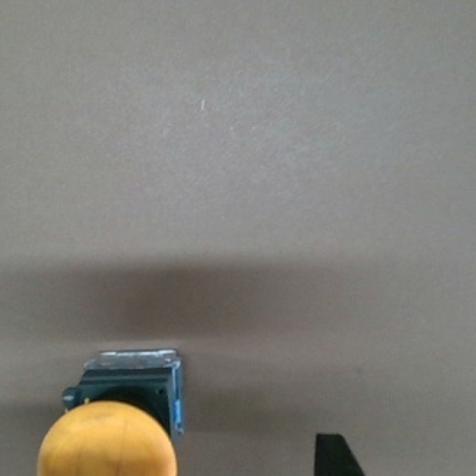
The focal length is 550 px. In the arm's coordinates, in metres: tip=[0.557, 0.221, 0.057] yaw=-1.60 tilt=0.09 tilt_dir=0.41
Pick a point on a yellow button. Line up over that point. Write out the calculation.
Yellow button: pixel (107, 471)
Going straight down, the gripper lands at: (158, 448)
Gap right in the picture ≈ -0.013 m
Gap up in the picture ≈ -0.001 m
Picture right, in the arm's axes = (cos(yaw), sin(yaw)) = (cos(-1.60), sin(-1.60)) = (-0.029, -1.000)
Picture up, in the arm's axes = (-sin(yaw), cos(yaw)) = (1.000, -0.029)
Move = gap right × picture right + gap up × picture up = -0.013 × (-0.029, -1.000) + (-0.001) × (1.000, -0.029) = (-0.001, 0.013) m
New position = tip + move = (0.557, 0.221) + (-0.001, 0.013) = (0.556, 0.234) m
Distance to move = √((-0.001)² + 0.013²) = 0.013 m
Lined up before moving (within 0.02 m)? 0.013 < 0.02, so yes
